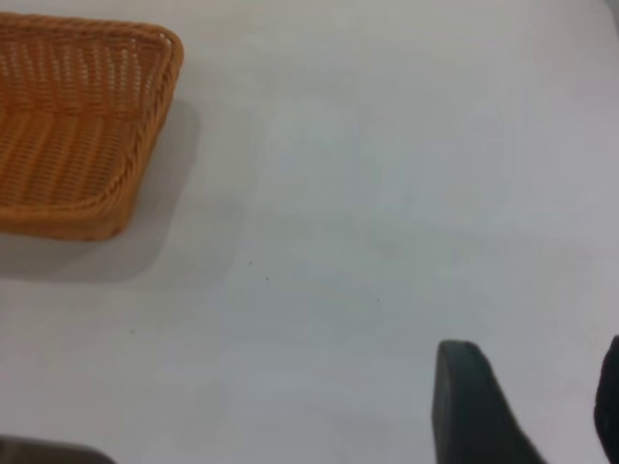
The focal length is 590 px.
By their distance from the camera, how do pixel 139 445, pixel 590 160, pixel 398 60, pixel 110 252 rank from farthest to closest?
pixel 398 60 → pixel 590 160 → pixel 110 252 → pixel 139 445

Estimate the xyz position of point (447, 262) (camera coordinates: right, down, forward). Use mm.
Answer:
(117, 21, 483)

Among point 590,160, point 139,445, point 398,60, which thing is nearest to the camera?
point 139,445

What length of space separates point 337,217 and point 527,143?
0.199 meters

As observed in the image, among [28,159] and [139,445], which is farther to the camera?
[28,159]

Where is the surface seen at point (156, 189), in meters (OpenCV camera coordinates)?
(-0.129, -0.041, 0.514)

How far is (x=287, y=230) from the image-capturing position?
1.624 feet

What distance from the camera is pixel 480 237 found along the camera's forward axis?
19.53 inches

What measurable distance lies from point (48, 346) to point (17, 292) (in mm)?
55

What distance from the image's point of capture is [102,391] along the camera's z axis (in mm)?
420

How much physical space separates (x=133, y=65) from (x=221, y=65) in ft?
0.363

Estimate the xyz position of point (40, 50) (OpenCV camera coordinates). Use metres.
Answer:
(-0.228, -0.161, 0.512)

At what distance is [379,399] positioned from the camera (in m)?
0.422

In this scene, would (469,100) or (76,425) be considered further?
(469,100)

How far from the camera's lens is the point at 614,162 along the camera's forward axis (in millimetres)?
542

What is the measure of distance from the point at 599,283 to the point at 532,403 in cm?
12.2

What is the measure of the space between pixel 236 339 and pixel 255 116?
226 millimetres

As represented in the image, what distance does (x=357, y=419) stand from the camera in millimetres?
414

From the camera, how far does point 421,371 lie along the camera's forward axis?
0.434m

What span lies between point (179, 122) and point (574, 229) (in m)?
0.365

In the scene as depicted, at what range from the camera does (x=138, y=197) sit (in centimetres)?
50.9

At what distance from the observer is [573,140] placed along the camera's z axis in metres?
0.555

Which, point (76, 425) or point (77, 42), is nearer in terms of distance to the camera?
point (76, 425)
